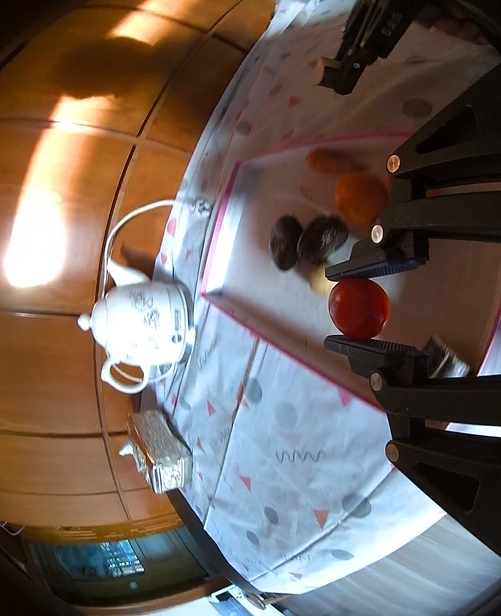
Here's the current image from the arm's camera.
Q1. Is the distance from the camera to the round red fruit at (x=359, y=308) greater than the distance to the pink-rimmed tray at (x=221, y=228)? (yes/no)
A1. no

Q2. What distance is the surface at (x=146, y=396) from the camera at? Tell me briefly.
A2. 54.0 centimetres or so.

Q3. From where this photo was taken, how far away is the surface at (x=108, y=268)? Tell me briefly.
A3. Maybe 33.0 centimetres.

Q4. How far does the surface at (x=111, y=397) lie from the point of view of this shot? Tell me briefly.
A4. Depth: 49.8 centimetres.

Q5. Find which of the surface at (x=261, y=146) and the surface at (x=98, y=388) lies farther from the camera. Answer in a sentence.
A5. The surface at (x=98, y=388), it's more distant.

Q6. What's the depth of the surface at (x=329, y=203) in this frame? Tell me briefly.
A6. Around 19.4 centimetres.

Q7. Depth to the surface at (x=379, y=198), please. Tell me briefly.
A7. Around 13.7 centimetres.

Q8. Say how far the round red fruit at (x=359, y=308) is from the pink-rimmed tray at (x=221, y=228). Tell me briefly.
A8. About 23.9 centimetres.

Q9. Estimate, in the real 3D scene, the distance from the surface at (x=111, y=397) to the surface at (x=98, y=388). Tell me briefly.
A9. Estimated: 4.7 centimetres.

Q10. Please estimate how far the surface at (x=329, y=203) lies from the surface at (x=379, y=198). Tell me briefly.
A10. Approximately 6.4 centimetres.

